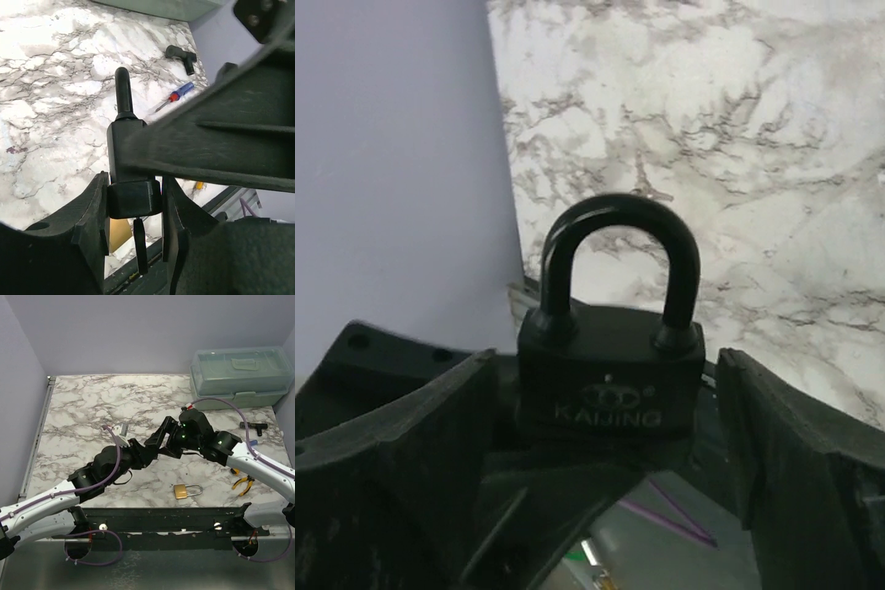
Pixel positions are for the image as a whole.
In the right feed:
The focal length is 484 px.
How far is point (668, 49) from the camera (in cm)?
37.2
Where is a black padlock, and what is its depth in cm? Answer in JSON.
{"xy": [611, 356], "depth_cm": 12.7}
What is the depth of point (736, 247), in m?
0.376
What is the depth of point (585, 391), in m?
0.133
